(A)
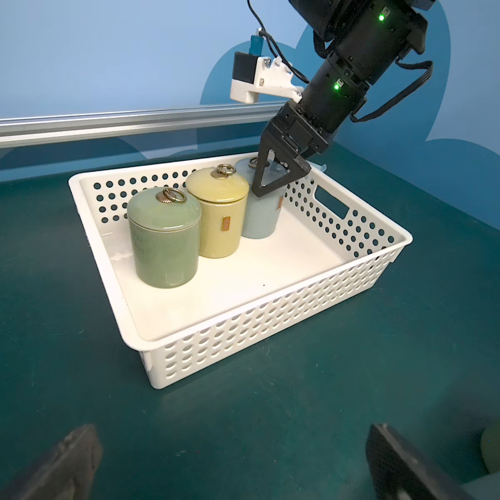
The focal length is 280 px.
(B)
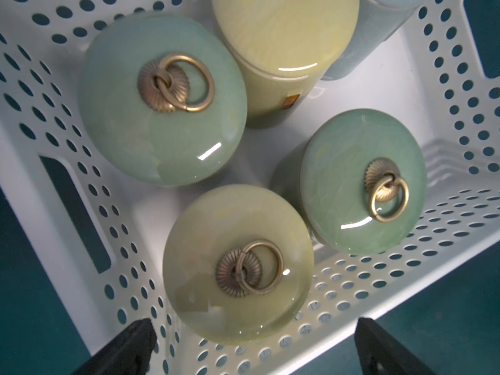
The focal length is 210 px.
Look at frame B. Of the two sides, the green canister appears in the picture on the right.
